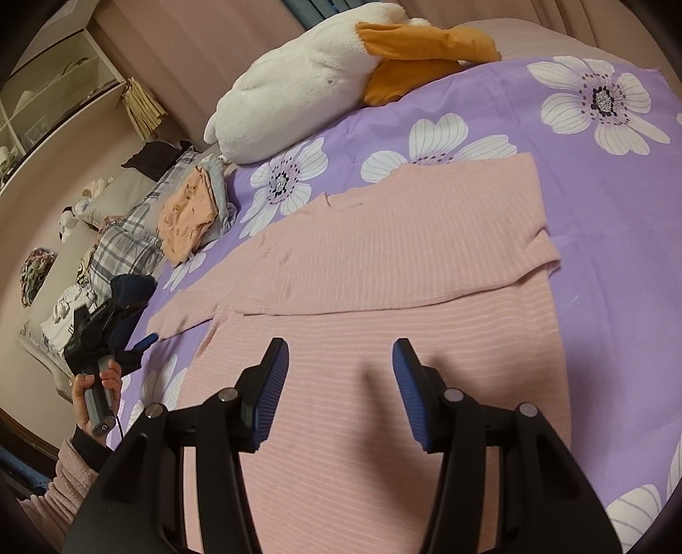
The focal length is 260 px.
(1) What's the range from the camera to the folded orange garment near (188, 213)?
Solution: 57.2 centimetres
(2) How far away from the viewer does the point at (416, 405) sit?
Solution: 7.9 centimetres
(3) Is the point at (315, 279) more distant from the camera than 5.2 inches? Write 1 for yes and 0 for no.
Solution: 1
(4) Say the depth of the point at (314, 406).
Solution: 17.3 centimetres
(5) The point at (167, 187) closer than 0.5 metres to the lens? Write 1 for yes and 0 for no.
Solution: 0
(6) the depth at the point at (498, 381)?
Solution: 11.7 centimetres
